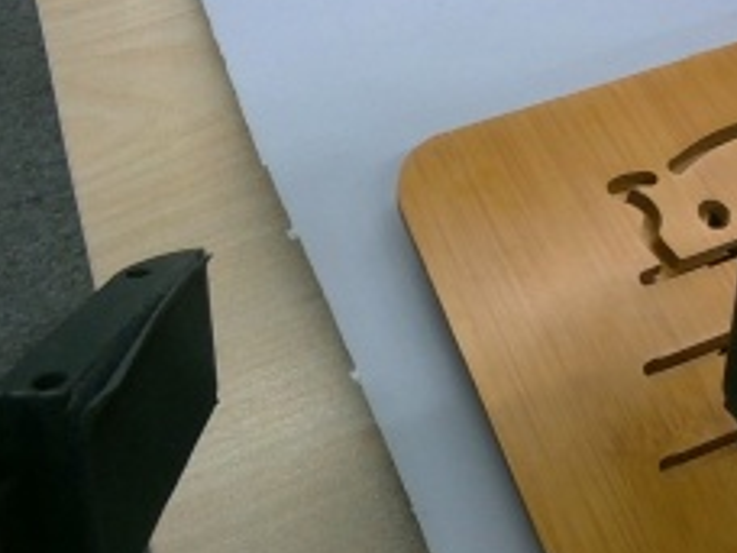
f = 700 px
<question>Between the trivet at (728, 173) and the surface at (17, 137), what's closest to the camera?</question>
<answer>For the trivet at (728, 173) versus the surface at (17, 137), closer to the camera is the trivet at (728, 173).</answer>
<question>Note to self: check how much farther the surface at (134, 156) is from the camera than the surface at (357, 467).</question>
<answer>Seen from the camera, the surface at (134, 156) lies further off than the surface at (357, 467) by about 4.4 cm.</answer>
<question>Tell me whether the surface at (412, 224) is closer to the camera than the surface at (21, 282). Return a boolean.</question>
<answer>true</answer>
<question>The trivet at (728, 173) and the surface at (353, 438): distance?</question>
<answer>distance from the trivet at (728, 173) to the surface at (353, 438) is roughly 9.2 cm</answer>
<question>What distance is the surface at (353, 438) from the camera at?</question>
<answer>From the viewpoint of this photo, the surface at (353, 438) is 13.7 cm away.</answer>
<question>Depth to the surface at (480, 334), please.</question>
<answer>The surface at (480, 334) appears at a camera distance of 12.6 cm.</answer>
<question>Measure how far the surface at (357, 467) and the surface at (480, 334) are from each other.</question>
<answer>A straight line from the surface at (357, 467) to the surface at (480, 334) would be 3.5 cm long.</answer>
